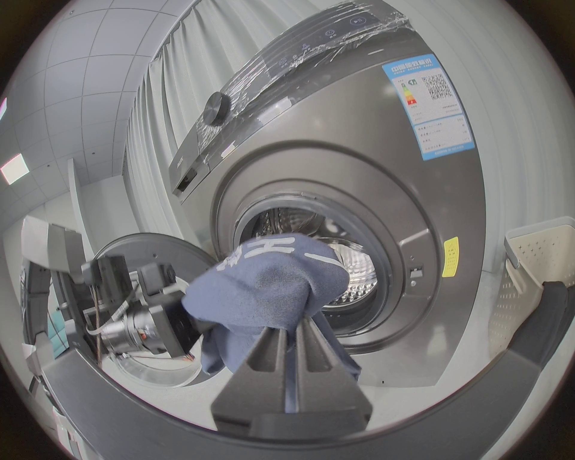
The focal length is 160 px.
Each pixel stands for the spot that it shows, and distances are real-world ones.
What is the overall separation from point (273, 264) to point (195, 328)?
10.6 centimetres

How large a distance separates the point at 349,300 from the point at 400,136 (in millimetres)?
361

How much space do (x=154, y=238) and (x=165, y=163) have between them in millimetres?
1130

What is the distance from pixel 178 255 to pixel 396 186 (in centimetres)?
41.5

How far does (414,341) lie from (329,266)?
0.952ft

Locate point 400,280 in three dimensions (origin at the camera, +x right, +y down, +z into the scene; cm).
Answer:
(15.9, 7.2, 18.4)

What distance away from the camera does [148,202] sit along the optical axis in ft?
3.956

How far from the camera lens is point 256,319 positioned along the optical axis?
0.071m

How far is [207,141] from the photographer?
23.6 centimetres

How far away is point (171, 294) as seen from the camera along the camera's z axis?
127 mm

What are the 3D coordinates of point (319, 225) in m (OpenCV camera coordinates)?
(0.108, -0.017, 0.536)

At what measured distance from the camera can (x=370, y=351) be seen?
0.254 meters

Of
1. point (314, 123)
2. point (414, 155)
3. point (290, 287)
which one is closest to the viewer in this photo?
point (290, 287)

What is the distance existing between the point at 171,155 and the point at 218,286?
4.435ft

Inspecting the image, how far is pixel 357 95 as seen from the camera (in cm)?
12.4

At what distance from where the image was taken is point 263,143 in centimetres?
19.8

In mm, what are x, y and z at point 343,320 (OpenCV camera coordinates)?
(120, 198, 298)

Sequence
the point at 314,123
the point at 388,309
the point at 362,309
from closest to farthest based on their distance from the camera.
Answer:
the point at 314,123 < the point at 388,309 < the point at 362,309

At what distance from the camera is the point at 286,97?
156 millimetres

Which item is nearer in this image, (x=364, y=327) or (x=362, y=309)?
(x=364, y=327)

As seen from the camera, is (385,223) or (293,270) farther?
(385,223)

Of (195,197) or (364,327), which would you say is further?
(195,197)

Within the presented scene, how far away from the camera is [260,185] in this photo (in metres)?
0.244
